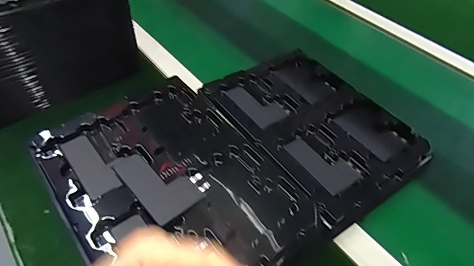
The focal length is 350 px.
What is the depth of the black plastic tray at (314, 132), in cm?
51.2
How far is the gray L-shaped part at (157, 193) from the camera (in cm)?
38.3
